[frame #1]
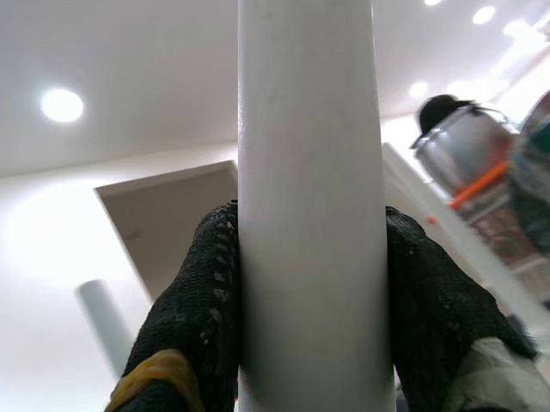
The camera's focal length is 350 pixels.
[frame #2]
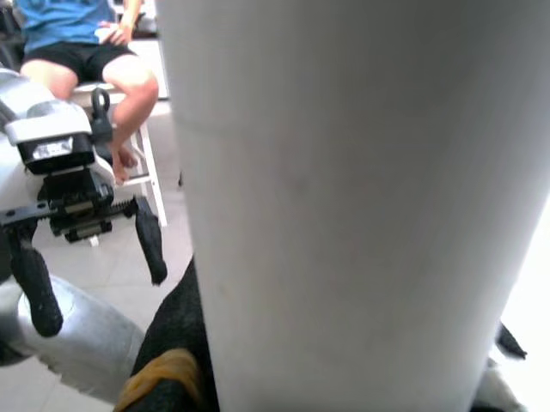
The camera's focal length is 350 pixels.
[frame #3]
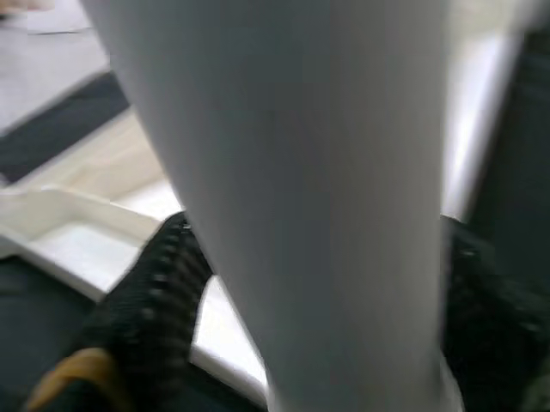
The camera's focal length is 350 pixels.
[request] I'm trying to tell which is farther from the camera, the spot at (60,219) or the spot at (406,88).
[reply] the spot at (60,219)
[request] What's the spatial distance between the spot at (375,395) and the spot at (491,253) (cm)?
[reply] about 3.4 cm
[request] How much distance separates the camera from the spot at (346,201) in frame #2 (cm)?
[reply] about 3.9 cm
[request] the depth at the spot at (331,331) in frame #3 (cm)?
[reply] about 5.7 cm
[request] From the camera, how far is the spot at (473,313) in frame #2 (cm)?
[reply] about 4.8 cm
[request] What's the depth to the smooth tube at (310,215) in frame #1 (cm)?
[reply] about 6.9 cm
